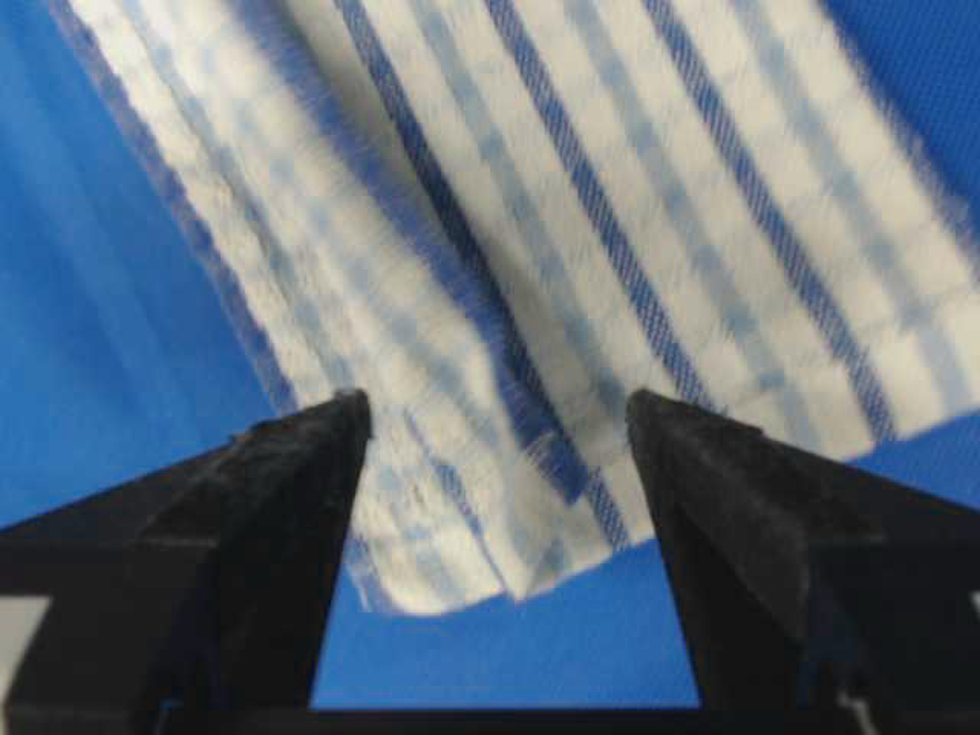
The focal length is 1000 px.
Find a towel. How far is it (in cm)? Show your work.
Pixel: (498, 215)
Edge pixels: (233, 322), (859, 56)
Size in the image = √((859 - 233)² + (322 - 56)²) = 680 px
Actual size ≈ 13.7 cm
Distance = focal length × actual size / size in the image = 1000 × 13.7 / 680 = 20.1 cm
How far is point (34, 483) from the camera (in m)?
0.23
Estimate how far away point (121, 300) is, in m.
0.22
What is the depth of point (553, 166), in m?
0.20
